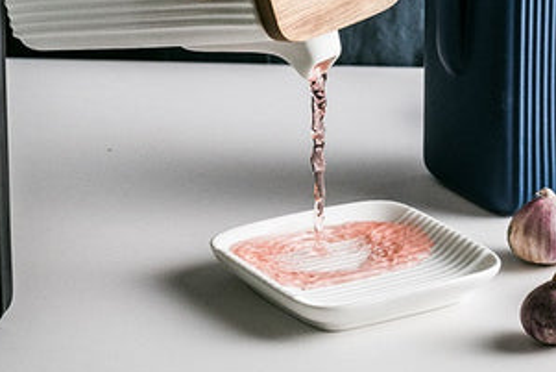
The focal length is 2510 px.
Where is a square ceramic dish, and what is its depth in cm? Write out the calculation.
Pixel: (377, 289)
Edge pixels: (226, 267), (495, 271)
Size in pixels = √((495 - 226)² + (271 - 267)²) = 269 px
Physical size ≈ 10.3 cm
Depth = focal length × physical size / size in pixels = 2510 × 10.3 / 269 = 96.1 cm
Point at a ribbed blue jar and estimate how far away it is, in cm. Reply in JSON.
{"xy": [523, 37], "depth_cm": 103.2}
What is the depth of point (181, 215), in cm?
104.2
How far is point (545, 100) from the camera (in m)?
1.046
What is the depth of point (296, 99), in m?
1.167
